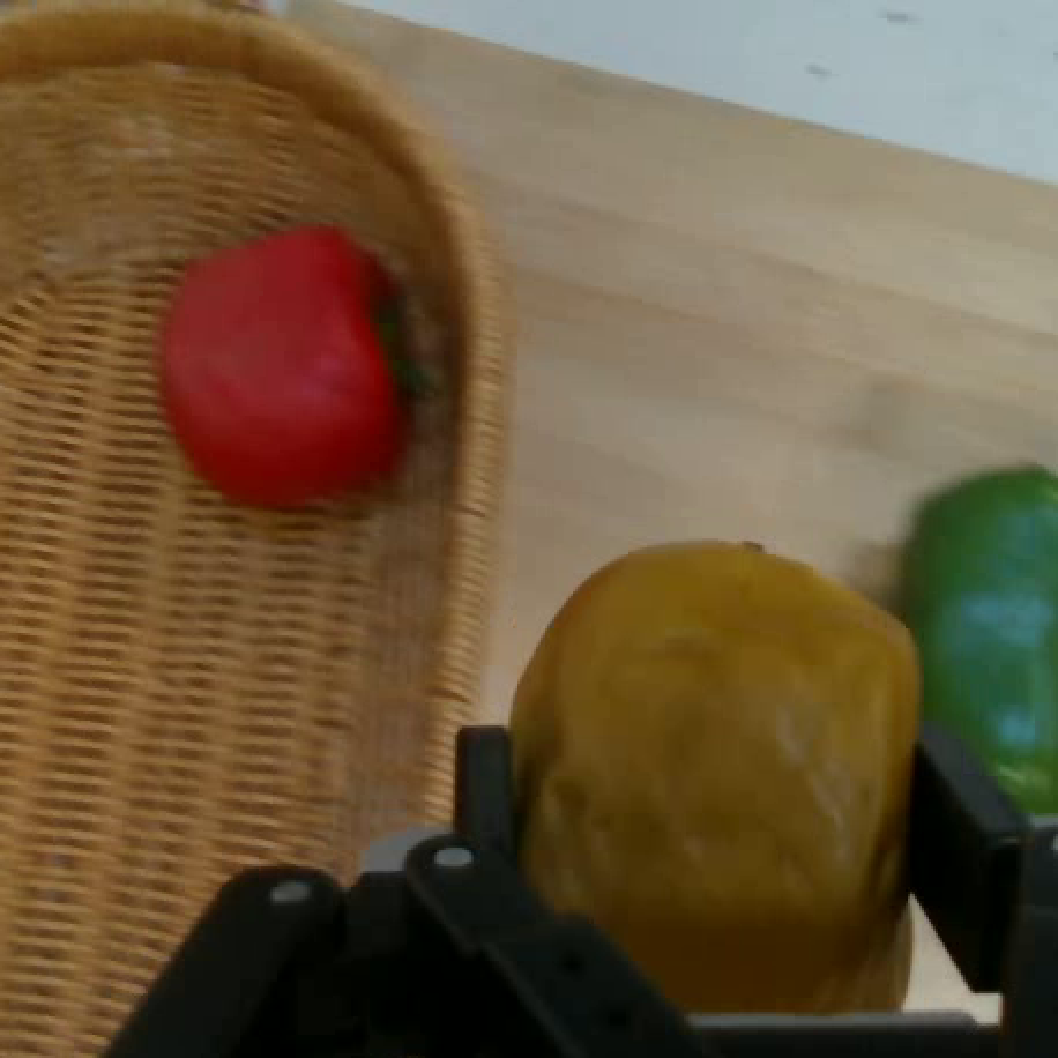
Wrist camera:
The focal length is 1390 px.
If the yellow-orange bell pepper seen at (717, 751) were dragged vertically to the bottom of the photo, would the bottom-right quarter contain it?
Yes
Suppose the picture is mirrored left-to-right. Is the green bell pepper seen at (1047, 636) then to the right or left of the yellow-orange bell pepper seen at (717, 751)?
Left
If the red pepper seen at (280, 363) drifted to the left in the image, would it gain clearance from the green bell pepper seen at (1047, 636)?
Yes
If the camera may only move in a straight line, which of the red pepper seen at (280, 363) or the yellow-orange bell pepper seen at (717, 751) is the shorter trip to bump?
The yellow-orange bell pepper
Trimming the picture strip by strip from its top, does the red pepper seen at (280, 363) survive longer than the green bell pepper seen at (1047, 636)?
No
